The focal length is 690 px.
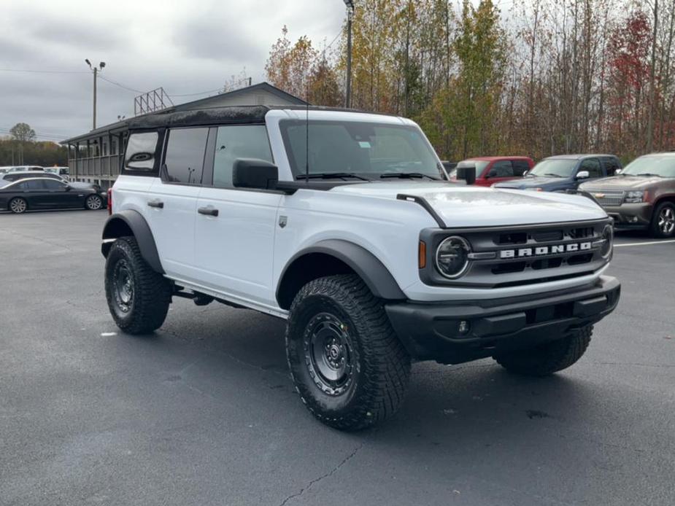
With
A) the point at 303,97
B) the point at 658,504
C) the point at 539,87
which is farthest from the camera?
the point at 303,97

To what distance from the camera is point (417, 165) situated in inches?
213

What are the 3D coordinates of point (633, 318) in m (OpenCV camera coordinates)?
(3.07, 0.68, 7.21)

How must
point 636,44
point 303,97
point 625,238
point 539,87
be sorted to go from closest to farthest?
point 625,238 → point 636,44 → point 539,87 → point 303,97

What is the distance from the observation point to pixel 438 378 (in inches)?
204

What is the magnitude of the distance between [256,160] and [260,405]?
5.27ft

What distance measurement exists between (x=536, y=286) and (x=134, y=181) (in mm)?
4011

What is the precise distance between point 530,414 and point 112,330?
4.05m

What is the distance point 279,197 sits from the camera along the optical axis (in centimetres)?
469

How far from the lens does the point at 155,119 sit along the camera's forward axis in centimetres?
630

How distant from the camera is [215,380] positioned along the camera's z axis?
5117 mm

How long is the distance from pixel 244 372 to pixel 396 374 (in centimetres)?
182

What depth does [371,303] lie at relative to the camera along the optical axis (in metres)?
3.94

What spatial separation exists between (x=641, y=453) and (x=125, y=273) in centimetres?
460

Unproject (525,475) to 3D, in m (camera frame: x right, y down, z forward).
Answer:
(0.97, 1.14, 3.56)

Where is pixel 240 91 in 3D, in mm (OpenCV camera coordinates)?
(-4194, -6985, 30000)

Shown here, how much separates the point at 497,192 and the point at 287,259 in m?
1.48

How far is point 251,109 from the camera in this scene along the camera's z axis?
5109 millimetres

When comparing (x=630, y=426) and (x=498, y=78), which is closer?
(x=630, y=426)

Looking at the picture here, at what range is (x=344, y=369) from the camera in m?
4.12

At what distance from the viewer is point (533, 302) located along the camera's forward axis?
3852 mm

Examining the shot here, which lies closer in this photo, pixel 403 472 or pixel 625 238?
pixel 403 472

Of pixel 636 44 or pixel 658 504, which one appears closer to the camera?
pixel 658 504
